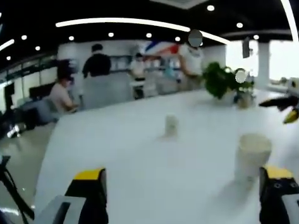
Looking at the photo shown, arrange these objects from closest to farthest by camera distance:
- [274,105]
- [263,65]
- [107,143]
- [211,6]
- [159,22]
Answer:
1. [274,105]
2. [107,143]
3. [211,6]
4. [159,22]
5. [263,65]

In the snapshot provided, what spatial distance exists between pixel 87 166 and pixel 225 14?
14.761ft

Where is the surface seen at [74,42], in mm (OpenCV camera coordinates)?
(-2926, -2477, 3967)

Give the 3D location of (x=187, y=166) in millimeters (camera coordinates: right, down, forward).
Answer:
(95, 142, 320)

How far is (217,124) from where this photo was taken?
0.550 meters

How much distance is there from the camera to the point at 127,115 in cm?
80.3

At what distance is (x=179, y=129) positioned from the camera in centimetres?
54.4

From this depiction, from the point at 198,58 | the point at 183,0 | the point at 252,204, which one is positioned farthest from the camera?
the point at 183,0

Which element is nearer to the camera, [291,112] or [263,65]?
[291,112]

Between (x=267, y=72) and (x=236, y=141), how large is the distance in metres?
5.608

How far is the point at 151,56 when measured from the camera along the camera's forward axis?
5.393 meters

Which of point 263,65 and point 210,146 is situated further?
point 263,65

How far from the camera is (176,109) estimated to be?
0.830 meters

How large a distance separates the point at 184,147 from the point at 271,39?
19.829ft

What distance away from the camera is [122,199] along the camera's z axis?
0.778ft

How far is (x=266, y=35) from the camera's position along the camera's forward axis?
3162 millimetres

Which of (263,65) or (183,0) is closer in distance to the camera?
(183,0)

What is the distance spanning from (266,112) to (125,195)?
878mm

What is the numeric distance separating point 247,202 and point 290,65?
5.801 metres

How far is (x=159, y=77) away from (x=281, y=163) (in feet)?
9.391

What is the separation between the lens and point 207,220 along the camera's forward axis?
161 mm

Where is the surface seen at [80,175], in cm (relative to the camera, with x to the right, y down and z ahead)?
(-6.2, 5.2, 9.5)

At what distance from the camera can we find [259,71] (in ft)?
12.827
